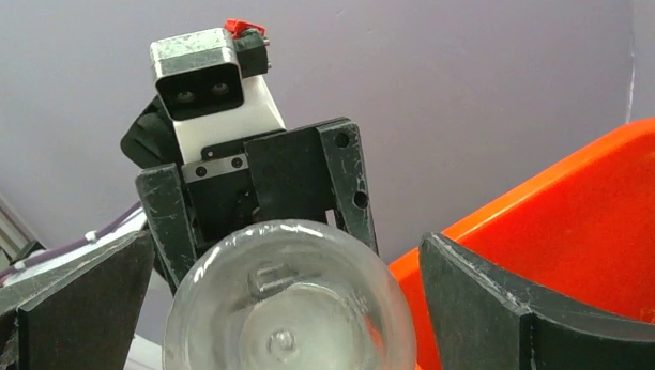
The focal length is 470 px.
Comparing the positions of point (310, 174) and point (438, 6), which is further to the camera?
point (438, 6)

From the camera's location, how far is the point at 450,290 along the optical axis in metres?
0.121

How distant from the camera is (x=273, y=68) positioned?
0.665m

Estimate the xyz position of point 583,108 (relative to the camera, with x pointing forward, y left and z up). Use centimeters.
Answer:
(84.0, -45.2, 13.5)

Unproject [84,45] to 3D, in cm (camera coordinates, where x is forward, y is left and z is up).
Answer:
(59.0, 32.0, 18.3)

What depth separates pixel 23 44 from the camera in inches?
22.44

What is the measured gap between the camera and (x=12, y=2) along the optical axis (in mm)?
546

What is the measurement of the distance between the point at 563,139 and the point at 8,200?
3.039 feet

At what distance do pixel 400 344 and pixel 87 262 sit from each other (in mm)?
83

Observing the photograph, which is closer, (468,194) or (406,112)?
(406,112)

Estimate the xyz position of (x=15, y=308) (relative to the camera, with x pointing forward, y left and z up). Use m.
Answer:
(0.080, 0.056, -0.022)

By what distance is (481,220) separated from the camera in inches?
13.43

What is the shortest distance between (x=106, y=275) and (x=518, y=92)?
2.598ft

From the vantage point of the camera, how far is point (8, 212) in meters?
0.655

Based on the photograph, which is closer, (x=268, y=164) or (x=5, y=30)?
(x=268, y=164)

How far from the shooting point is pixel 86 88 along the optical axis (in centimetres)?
61.4

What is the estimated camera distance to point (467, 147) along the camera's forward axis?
0.813m

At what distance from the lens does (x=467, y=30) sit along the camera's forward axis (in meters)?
0.715

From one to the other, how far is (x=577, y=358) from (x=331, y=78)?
655mm

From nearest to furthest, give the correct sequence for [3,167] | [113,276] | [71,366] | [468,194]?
[71,366] → [113,276] → [3,167] → [468,194]

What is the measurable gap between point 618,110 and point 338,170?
81.9cm

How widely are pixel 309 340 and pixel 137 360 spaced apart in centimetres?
44.7

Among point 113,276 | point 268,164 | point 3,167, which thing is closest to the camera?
point 113,276
